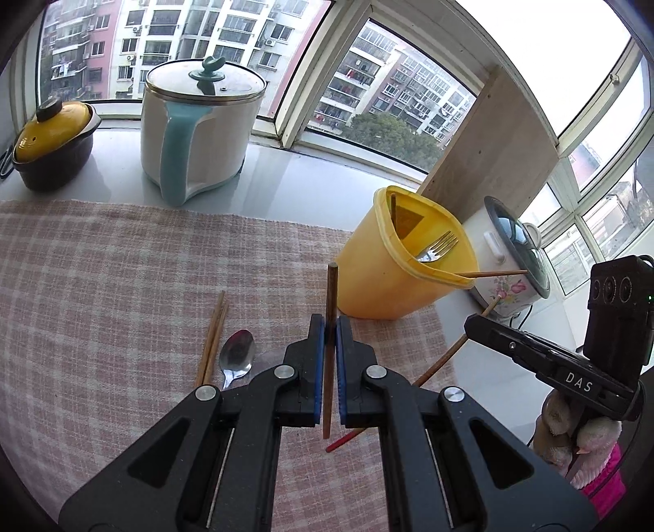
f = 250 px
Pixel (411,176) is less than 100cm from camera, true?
Yes.
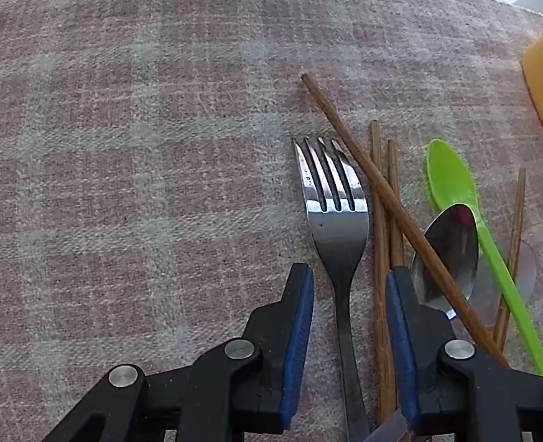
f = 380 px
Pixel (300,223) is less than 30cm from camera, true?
Yes.
